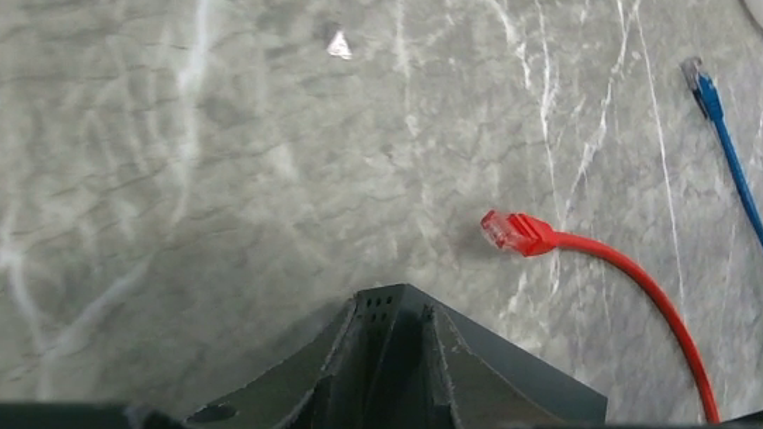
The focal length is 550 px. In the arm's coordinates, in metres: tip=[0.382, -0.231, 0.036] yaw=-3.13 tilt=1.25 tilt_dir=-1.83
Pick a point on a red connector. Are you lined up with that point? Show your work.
Red connector: at (520, 232)
Where the gripper would land if lowered vertically: (390, 316)
Gap right in the picture ~ 0.069 m
Gap up in the picture ~ 0.041 m
Picture right, in the arm's axes = (cos(yaw), sin(yaw)) = (cos(-3.13), sin(-3.13)) = (-1.000, -0.012)
Picture up, in the arm's axes = (-sin(yaw), cos(yaw)) = (0.012, -1.000)
Move = gap right * picture right + gap up * picture up = 0.069 * (-1.000, -0.012) + 0.041 * (0.012, -1.000) = (-0.069, -0.042) m
Goal = tip + move = (0.382, -0.231) + (-0.069, -0.042) = (0.313, -0.273) m
Length of the move = sqrt((-0.069)**2 + (-0.042)**2) = 0.081 m
Lined up (within 0.02 m)? 0.081 >= 0.02, so no
